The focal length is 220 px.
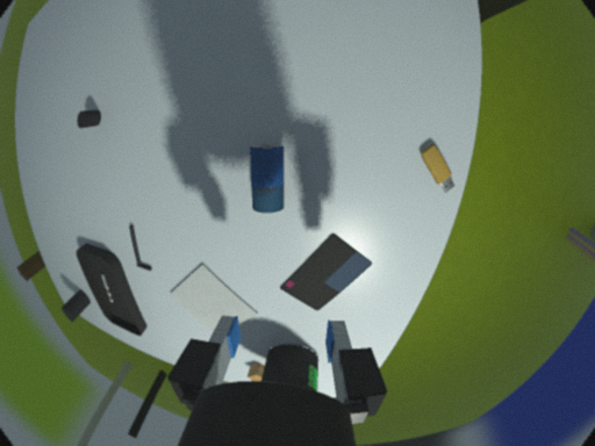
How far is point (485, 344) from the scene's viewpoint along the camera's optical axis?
1180 mm

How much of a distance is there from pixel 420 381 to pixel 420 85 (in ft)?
7.102

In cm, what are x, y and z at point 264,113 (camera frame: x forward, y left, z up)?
(16.4, 2.6, 8.8)

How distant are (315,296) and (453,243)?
95.1 centimetres

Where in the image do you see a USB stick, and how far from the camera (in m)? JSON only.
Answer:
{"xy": [437, 167], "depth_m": 0.158}

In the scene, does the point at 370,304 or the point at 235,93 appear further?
the point at 370,304

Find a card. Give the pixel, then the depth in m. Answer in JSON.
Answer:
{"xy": [325, 273], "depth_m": 0.218}

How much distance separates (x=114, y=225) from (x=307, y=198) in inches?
9.87

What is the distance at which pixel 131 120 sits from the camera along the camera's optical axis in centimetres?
17.0

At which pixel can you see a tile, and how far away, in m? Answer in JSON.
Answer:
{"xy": [210, 299], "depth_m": 0.246}

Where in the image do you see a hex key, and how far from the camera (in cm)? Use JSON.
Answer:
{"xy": [137, 251], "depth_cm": 23.1}

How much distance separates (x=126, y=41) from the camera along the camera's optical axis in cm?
13.2

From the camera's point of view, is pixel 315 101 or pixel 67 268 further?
pixel 67 268

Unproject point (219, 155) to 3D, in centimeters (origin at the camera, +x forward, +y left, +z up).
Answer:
(18.0, 6.8, 5.9)

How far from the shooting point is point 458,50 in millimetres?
119

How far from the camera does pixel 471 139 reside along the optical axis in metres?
0.151

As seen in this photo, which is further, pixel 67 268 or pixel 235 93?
pixel 67 268

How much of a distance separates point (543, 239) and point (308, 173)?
1.656 metres

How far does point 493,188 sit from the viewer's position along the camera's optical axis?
0.740m

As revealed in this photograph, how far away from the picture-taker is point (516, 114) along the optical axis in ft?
1.907

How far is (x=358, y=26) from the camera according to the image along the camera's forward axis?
126mm

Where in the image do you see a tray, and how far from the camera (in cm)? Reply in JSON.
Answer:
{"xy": [117, 306], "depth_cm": 29.3}

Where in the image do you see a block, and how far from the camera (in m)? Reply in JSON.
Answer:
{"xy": [256, 372], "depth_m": 0.286}
